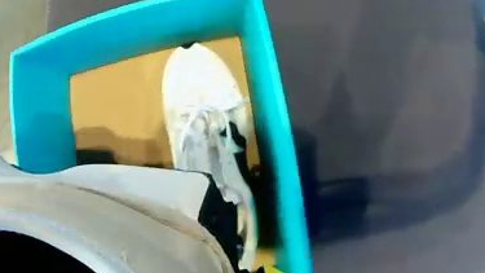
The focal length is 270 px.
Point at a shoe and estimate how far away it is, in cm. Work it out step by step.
Position in the image: (206, 106)
Endpoints: (173, 163), (244, 154)
Span in the image = sqrt((244 - 173)^2 + (163 - 154)^2) = 72 px
Actual span: about 8.1 cm
Distance = focal length * actual span / span in the image = 270 * 8.1 / 72 = 30.4 cm
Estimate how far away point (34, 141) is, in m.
0.26
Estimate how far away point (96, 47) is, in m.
0.29
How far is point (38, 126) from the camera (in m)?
0.27
